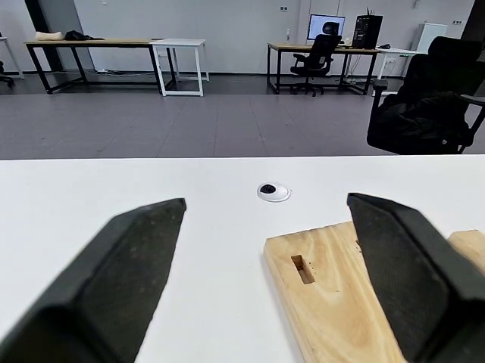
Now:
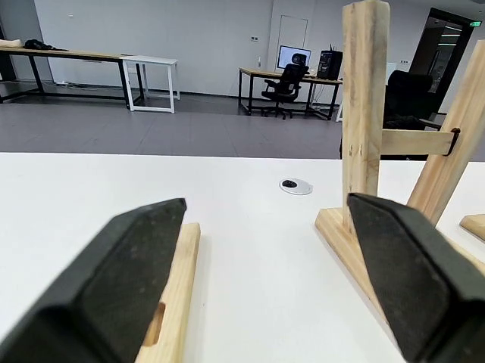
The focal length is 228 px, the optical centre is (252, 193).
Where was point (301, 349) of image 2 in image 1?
out of view
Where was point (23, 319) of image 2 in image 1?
on the gripper
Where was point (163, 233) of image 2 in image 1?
on the gripper
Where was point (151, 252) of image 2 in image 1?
on the gripper
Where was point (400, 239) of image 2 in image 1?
on the gripper
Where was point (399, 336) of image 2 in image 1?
on the gripper
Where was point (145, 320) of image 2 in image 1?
on the gripper
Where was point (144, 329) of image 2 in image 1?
on the gripper
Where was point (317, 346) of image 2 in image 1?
out of view
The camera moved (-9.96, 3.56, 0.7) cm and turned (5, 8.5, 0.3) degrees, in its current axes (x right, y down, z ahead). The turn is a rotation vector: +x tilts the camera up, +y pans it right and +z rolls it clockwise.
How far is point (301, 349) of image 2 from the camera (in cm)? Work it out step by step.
In image 1: out of view, so can't triangulate
Estimated depth ≈ 19.2 cm
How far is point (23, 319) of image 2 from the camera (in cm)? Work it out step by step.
In image 1: it moves with the camera, so can't triangulate
Estimated depth ≈ 3.8 cm
